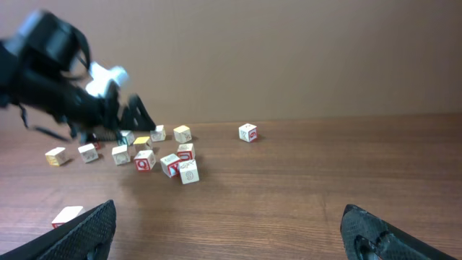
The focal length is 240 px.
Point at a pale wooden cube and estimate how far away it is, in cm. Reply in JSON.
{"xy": [56, 157], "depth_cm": 51.9}
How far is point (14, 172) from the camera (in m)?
0.522
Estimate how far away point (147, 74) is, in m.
0.622
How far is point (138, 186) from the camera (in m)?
0.427
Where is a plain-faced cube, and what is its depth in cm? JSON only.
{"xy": [247, 130], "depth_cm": 52.2}
